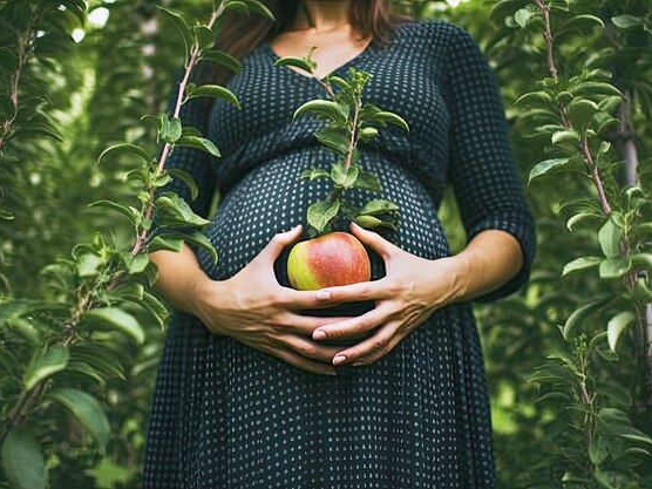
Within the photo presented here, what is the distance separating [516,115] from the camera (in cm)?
203

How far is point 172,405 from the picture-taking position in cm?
150

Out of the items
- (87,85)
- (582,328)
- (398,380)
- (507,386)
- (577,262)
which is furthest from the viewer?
(87,85)

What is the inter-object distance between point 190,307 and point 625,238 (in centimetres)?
69

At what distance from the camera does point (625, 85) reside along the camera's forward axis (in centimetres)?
165

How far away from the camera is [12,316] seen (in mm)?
1007

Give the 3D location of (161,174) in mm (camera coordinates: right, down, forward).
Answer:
(-214, -92, 1138)

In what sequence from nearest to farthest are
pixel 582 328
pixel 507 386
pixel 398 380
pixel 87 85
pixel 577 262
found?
pixel 577 262
pixel 398 380
pixel 582 328
pixel 507 386
pixel 87 85

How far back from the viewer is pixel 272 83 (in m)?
1.52

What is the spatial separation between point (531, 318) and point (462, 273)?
3.11ft

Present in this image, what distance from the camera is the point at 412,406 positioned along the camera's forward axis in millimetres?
1297

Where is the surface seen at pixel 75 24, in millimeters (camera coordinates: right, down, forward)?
(-460, -406, 1611)

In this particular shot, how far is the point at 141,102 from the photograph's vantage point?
2480 millimetres

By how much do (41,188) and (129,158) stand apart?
380 mm

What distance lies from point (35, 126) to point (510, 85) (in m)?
1.30

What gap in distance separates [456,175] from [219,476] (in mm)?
690

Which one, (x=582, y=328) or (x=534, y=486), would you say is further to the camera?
(x=582, y=328)

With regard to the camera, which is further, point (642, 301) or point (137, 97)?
point (137, 97)

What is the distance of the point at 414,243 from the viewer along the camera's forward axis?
1361 mm

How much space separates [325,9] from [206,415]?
33.6 inches

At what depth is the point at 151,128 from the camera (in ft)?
8.00

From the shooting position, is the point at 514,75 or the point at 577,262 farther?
the point at 514,75

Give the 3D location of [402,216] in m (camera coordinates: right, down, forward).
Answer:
(0.12, -0.04, 1.37)
